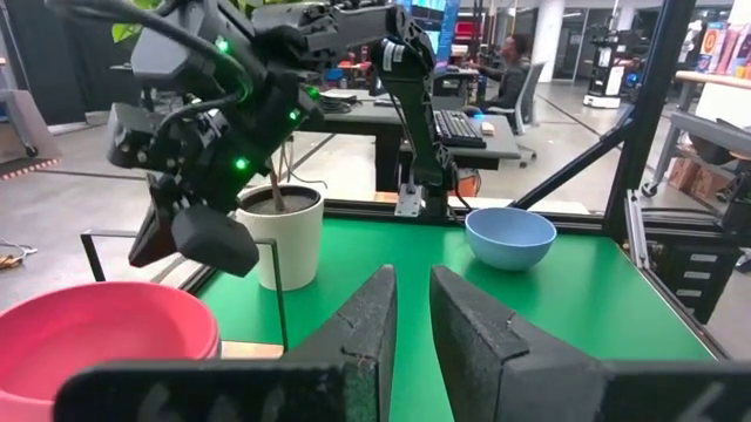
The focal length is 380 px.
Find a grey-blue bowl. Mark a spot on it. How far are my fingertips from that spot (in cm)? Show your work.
Where the fingertips would meet: at (414, 281), depth ≈ 11.0 cm
Grey-blue bowl: at (509, 233), depth ≈ 71.3 cm
Forward = object depth - fingertip depth = 71.3 - 11.0 = 60.3 cm
Right of the fingertips ≈ 23.6 cm
Down from the fingertips ≈ 1.5 cm
Total distance = √(forward² + right² + down²) = √(60.3² + 23.6² + 1.5²) = 64.8 cm
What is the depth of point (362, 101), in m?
1.434
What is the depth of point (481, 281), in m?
0.626
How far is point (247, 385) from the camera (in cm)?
3.5
